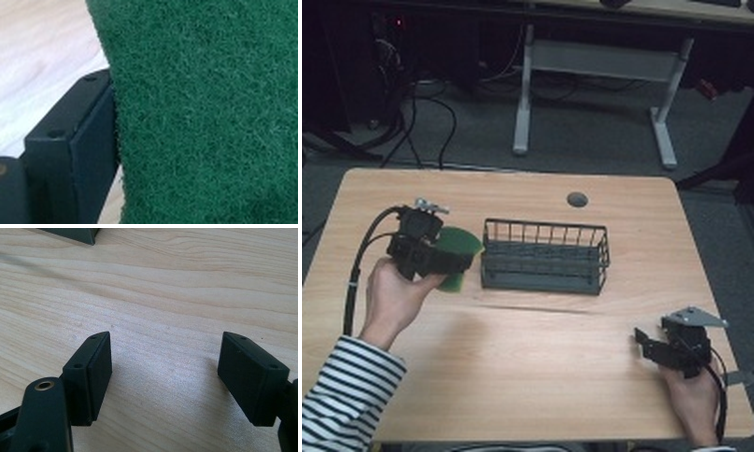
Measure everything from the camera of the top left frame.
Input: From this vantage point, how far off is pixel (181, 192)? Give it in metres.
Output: It's 0.075 metres away.
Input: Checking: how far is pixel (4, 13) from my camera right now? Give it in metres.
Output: Around 0.286 metres.
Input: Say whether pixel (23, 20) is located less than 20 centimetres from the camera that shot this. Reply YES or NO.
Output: NO
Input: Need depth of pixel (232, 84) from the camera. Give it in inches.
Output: About 2.9 inches.
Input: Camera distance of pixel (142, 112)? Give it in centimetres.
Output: 7.9 centimetres or so.
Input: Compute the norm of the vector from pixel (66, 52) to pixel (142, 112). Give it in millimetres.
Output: Close to 210 millimetres.
